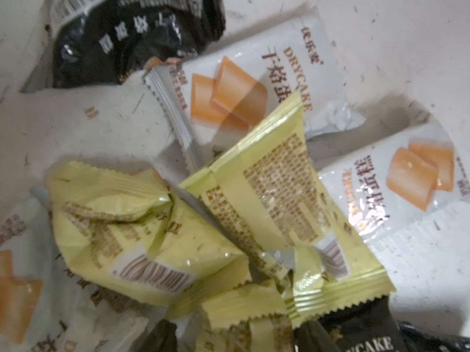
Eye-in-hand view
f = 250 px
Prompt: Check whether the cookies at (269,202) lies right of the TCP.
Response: Yes

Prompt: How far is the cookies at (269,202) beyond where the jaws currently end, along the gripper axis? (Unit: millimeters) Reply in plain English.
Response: The cookies at (269,202) are 16 mm ahead.

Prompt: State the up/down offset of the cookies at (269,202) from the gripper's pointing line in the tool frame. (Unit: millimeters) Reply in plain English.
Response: 44 mm up relative to the gripper axis.

